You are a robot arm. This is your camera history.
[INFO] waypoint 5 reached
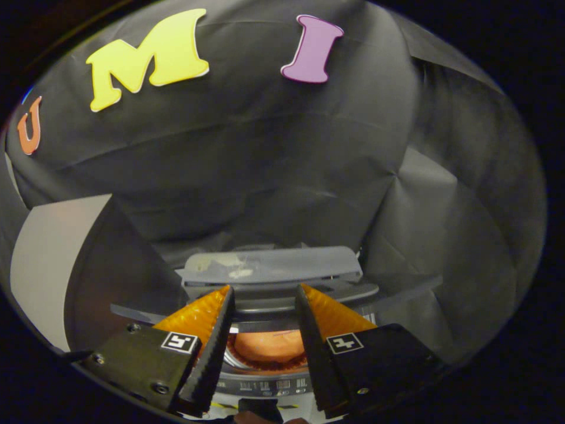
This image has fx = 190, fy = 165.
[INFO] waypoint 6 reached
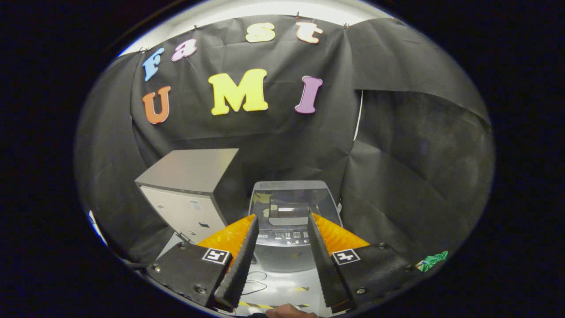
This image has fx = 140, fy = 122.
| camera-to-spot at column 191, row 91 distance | 63 cm |
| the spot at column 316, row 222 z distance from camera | 13 cm |
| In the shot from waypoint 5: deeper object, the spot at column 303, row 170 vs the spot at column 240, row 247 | The spot at column 240, row 247 |
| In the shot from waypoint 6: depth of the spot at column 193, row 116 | 73 cm |
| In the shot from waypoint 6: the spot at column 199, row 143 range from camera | 84 cm |
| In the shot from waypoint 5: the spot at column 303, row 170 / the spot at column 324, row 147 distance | 12 cm |
